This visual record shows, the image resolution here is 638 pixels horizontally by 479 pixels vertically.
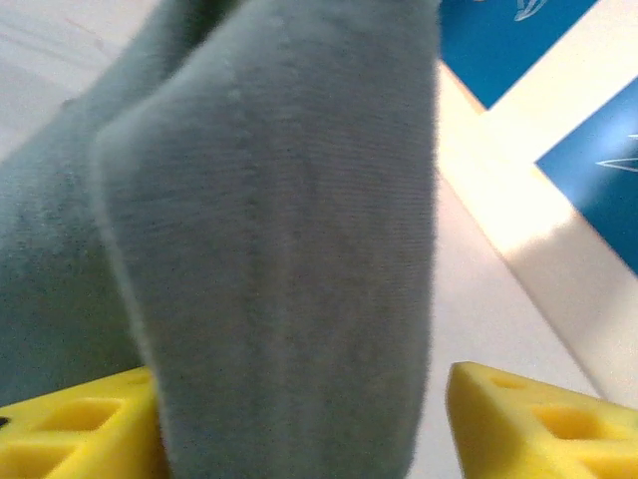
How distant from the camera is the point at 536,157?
59.7 cm

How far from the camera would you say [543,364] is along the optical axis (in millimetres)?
482

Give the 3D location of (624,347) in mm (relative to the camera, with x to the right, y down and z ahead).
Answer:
(398, 140, 503)

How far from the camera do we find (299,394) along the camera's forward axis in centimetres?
6.7

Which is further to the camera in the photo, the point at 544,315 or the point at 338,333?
the point at 544,315

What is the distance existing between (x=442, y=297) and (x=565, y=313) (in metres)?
0.238

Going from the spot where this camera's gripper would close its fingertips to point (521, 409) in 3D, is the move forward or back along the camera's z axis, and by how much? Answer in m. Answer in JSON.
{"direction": "back", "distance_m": 0.026}

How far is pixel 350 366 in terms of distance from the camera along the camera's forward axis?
7.0 cm

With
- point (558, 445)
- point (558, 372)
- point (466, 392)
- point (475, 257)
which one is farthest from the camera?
point (475, 257)

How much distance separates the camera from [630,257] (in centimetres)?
50.4

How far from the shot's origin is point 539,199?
1.934 feet

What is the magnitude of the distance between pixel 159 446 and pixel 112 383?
0.61 inches

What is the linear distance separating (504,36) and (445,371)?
56.9 cm

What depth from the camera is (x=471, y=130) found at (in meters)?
0.681

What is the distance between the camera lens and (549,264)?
1.885ft

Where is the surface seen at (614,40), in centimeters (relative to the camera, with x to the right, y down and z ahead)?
(40.5, -27.1, 52.9)

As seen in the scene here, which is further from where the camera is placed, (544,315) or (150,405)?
(544,315)

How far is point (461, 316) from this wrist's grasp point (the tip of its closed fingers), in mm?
394

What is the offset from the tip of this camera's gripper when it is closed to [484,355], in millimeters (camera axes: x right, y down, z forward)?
(182, 93, 332)

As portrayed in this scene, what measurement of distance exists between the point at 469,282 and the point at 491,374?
458 mm

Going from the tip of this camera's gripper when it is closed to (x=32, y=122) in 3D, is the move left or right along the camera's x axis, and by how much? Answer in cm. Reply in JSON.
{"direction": "left", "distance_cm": 21.2}

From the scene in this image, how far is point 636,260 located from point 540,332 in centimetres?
14.8

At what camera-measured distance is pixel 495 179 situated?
0.643 m

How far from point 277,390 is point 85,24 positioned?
1.566 feet

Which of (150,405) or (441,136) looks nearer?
(150,405)

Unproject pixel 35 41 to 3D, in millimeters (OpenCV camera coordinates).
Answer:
(-249, -175, 343)

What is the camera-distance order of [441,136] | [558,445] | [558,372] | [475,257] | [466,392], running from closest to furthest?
[558,445] → [466,392] → [558,372] → [475,257] → [441,136]
